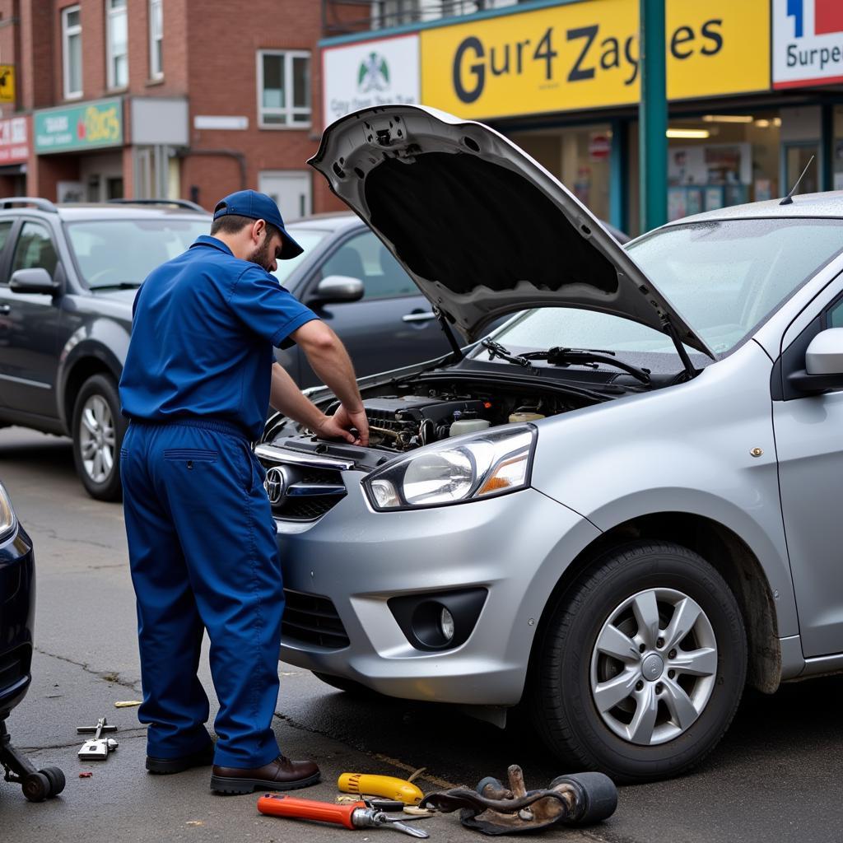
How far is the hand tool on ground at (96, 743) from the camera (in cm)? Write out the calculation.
Edges: (101, 718), (101, 761)
Actual span across the line of sight ≈ 13.8 cm
Span in pixels = 761 - 718 = 43 px
Focal length ≈ 1510 px
Distance from the camera = focal length * actual span / span in pixels = 1510 * 13.8 / 43 = 484.6 cm
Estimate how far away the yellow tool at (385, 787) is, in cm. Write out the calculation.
Edges: (338, 780), (424, 795)
Actual span across the line of sight ≈ 25.1 cm
Span in pixels = sqrt((424 - 338)^2 + (795 - 780)^2) = 87 px
Distance from the camera = focal length * actual span / span in pixels = 1510 * 25.1 / 87 = 435.6 cm
